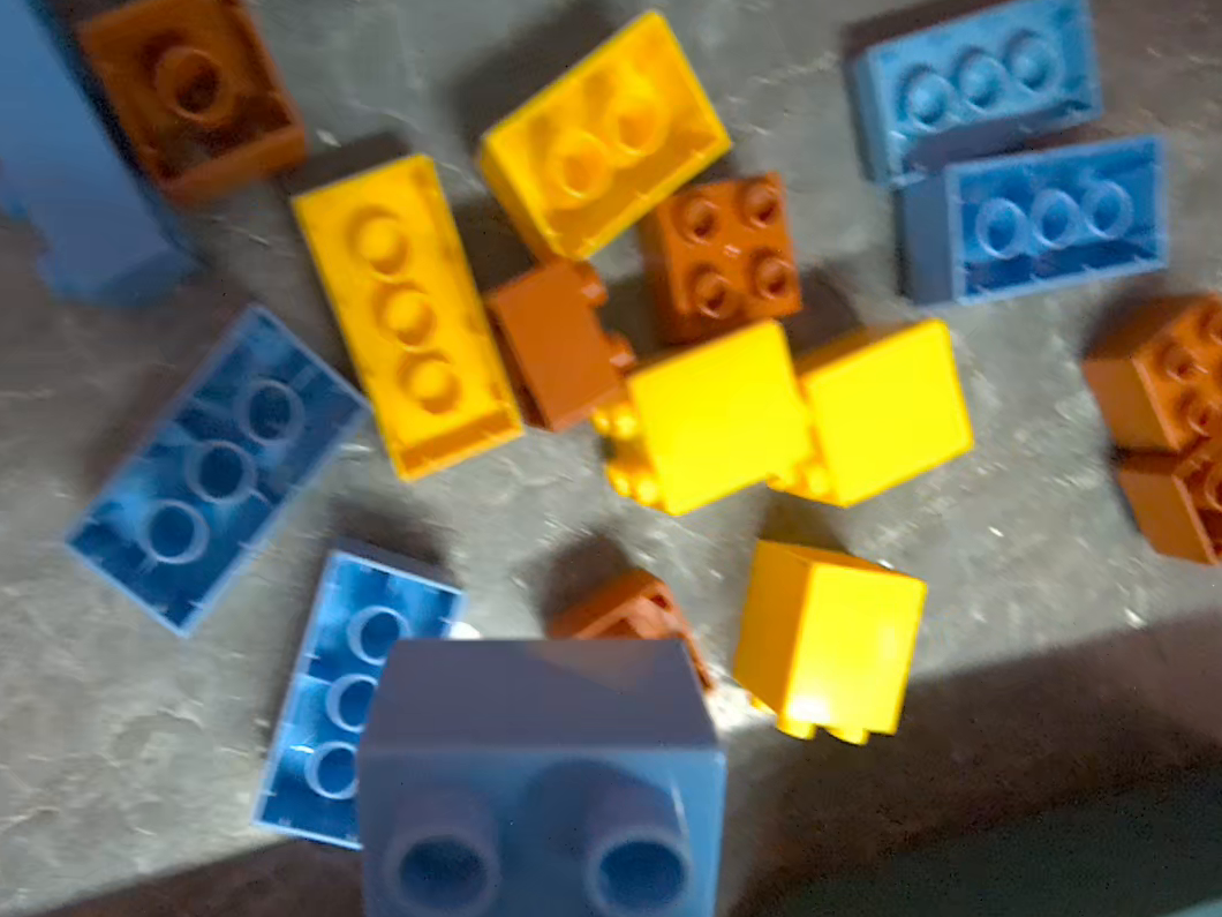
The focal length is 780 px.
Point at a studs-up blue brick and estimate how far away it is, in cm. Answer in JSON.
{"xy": [540, 753], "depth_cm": 6.5}
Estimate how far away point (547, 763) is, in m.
0.07
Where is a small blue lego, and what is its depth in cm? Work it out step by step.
Pixel: (263, 416)
Opposite edges: (121, 588), (313, 353)
Size in pixels = sqrt((313 - 121)^2 + (588 - 353)^2) = 303 px
Real size: about 6.4 cm
Distance = focal length * real size / size in pixels = 780 * 6.4 / 303 = 16.5 cm
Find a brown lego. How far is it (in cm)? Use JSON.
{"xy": [179, 55], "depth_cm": 15.8}
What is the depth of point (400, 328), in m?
0.18
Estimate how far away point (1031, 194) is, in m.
0.20
